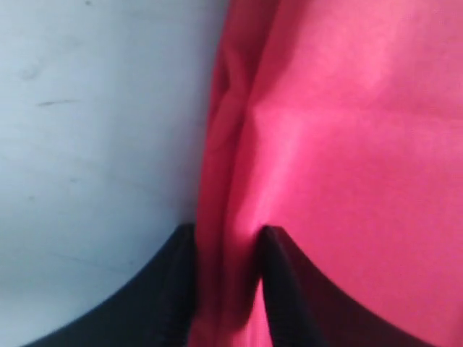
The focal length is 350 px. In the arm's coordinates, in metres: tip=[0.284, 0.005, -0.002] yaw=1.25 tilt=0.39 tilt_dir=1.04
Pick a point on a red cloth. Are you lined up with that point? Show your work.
Red cloth: at (335, 144)
Where the gripper would land: (234, 252)
Offset right in the image: about 0.040 m
Offset up in the image: about 0.031 m
Image right, in the arm's axes = (cos(yaw), sin(yaw)) = (cos(1.25), sin(1.25)) = (0.315, 0.949)
Image up, in the arm's axes = (-sin(yaw), cos(yaw)) = (-0.949, 0.315)
Move = offset right * image right + offset up * image up = 0.040 * (0.315, 0.949) + 0.031 * (-0.949, 0.315) = (-0.017, 0.048) m
Target = tip + move = (0.284, 0.005) + (-0.017, 0.048) = (0.267, 0.053) m
Distance to move = sqrt((-0.017)^2 + 0.048^2) = 0.051 m
Lined up (within 0.02 m)? 0.051 >= 0.02, so no
